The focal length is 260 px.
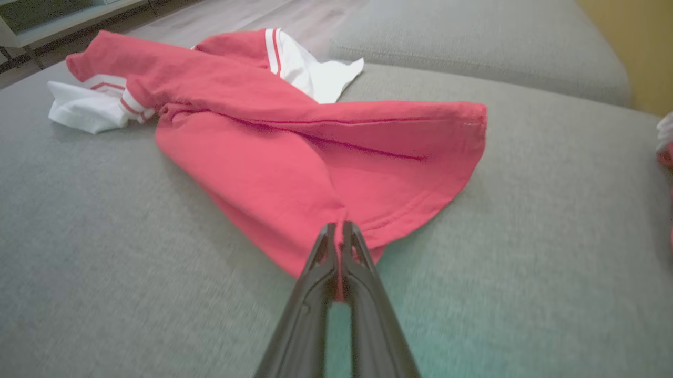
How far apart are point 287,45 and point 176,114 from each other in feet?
0.516

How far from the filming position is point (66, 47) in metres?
1.498

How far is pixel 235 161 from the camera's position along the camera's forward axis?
161 millimetres

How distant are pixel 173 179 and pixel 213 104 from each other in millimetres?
65

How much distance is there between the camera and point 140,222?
6.90 inches

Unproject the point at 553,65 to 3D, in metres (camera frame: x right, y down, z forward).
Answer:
(0.345, -0.230, 0.396)

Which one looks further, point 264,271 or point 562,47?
point 562,47

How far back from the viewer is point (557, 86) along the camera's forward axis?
395 mm

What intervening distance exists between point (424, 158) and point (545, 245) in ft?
0.296

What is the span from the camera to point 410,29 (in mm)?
466

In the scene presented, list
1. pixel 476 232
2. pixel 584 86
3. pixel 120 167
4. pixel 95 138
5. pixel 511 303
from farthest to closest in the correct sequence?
pixel 584 86 → pixel 95 138 → pixel 120 167 → pixel 476 232 → pixel 511 303

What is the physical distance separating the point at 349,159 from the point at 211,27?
1.979m

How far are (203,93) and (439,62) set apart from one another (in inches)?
15.68

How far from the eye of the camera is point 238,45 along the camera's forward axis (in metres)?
0.279

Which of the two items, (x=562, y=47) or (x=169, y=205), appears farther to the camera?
(x=562, y=47)

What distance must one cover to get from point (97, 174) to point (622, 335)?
364mm

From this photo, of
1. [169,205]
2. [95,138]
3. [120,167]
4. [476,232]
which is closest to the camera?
[476,232]

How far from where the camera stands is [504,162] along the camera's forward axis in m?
0.195

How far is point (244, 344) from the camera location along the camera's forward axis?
0.130 meters

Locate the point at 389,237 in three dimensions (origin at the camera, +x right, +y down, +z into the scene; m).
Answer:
(0.029, 0.015, 0.144)

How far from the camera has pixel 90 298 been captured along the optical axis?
14.9 centimetres

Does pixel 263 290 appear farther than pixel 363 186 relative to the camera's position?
No

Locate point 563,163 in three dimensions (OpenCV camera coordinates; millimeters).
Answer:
(176, -37, 196)
